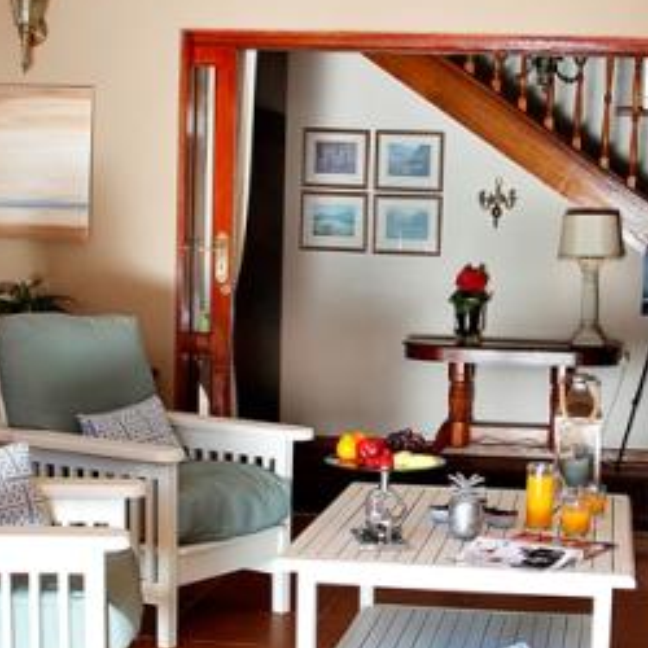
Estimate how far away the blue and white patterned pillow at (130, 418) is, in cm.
460.2
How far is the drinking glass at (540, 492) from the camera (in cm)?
388.9
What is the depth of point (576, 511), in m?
3.785
